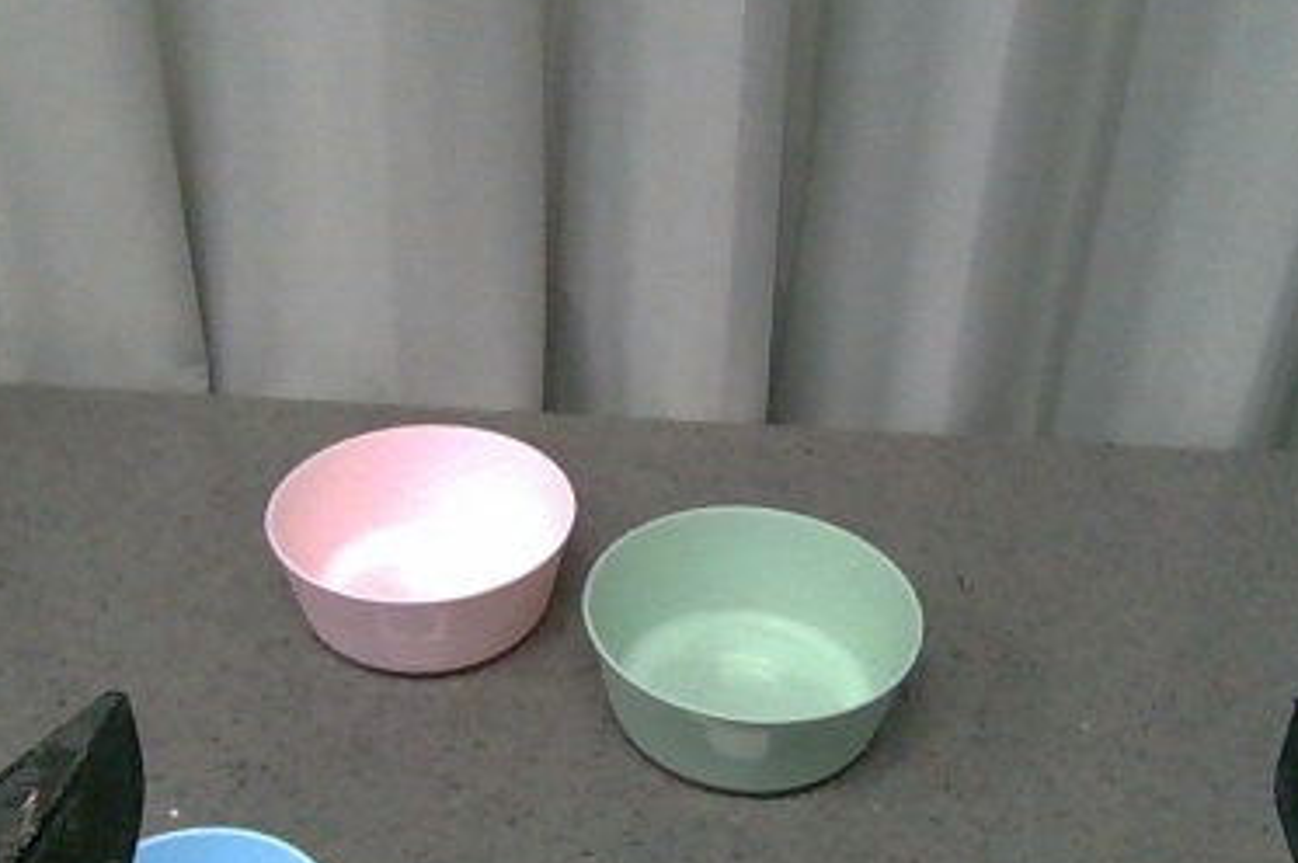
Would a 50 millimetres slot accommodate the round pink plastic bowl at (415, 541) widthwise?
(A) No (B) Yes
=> (A)
